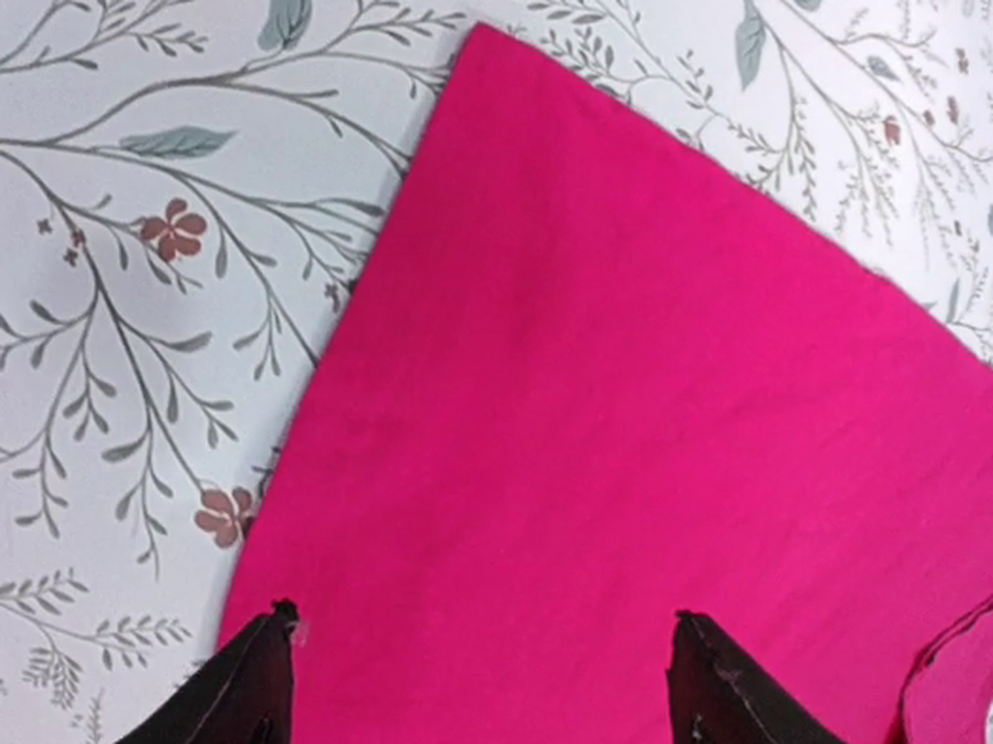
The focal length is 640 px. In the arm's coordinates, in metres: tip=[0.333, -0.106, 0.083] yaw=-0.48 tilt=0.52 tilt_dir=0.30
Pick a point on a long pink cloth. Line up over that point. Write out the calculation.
Long pink cloth: at (608, 401)
Spot straight below the gripper: (368, 490)
Error right in the image ~ 0.075 m
Error up in the image ~ 0.018 m
Image right, in the arm's axes = (cos(yaw), sin(yaw)) = (cos(-0.48), sin(-0.48)) = (0.887, -0.462)
Image up, in the arm's axes = (-sin(yaw), cos(yaw)) = (0.462, 0.887)
Move = error right * image right + error up * image up = 0.075 * (0.887, -0.462) + 0.018 * (0.462, 0.887) = (0.075, -0.019) m
Target = tip + move = (0.333, -0.106) + (0.075, -0.019) = (0.408, -0.125) m
Length of the move = sqrt(0.075**2 + (-0.019)**2) = 0.077 m
Lined up before the move (within 0.02 m)? 0.077 >= 0.02, so no
